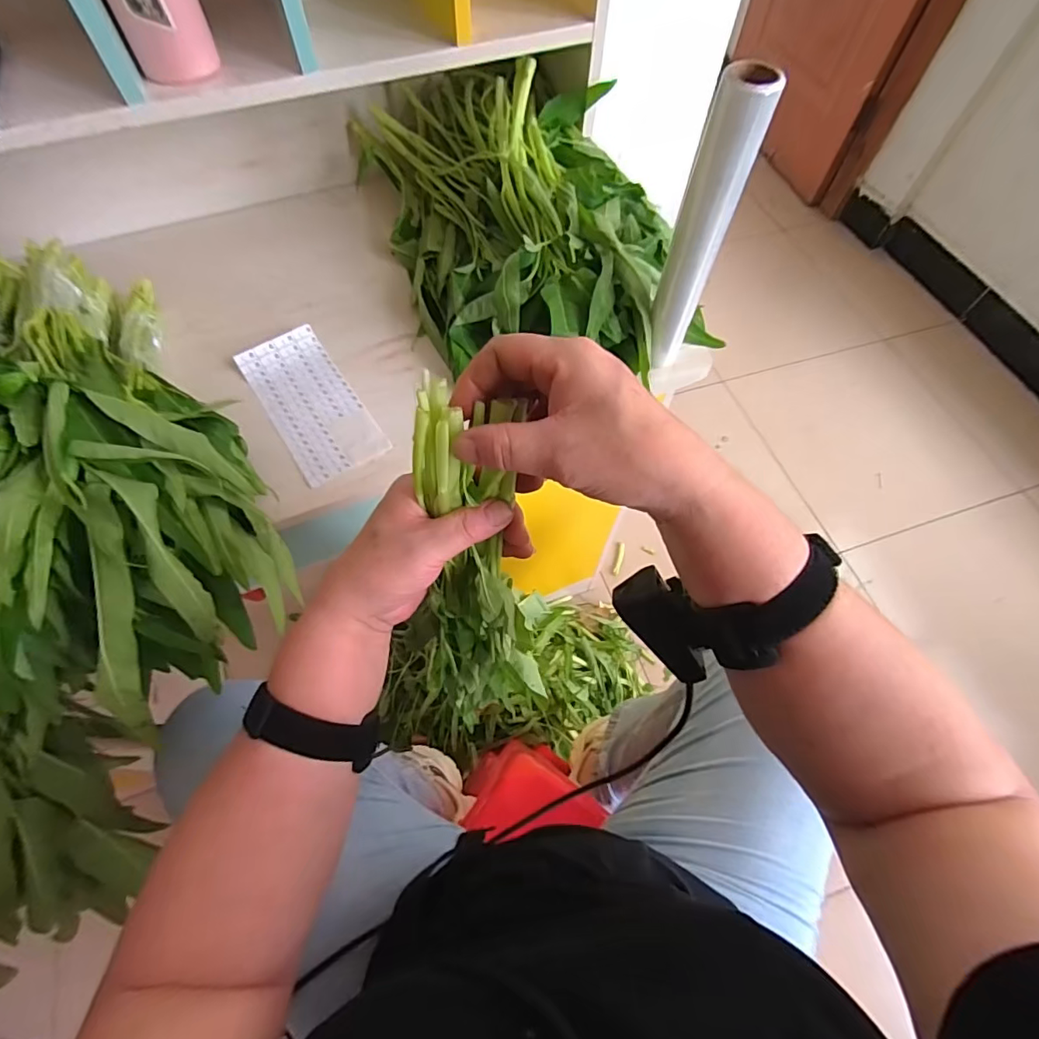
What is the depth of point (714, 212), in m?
0.432
